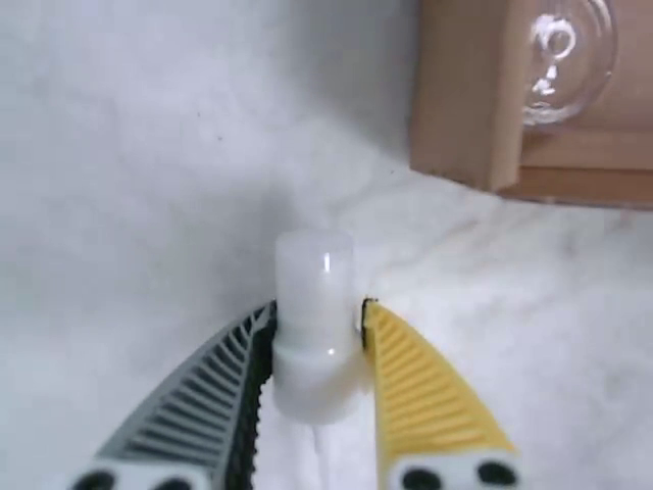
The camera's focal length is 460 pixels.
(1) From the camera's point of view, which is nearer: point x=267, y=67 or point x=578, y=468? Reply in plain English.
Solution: Of point x=267, y=67 and point x=578, y=468, the camera is closer to point x=267, y=67.
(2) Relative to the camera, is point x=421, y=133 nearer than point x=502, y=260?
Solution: Yep
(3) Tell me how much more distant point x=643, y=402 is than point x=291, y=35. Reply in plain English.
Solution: Point x=643, y=402 is more remote from the camera than point x=291, y=35 by 0.029 m.
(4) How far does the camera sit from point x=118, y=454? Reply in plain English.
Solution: Seen from the camera, point x=118, y=454 lies at a depth of 0.078 m.
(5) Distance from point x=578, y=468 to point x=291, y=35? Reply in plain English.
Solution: The segment joining point x=291, y=35 and point x=578, y=468 has a length of 0.162 m.
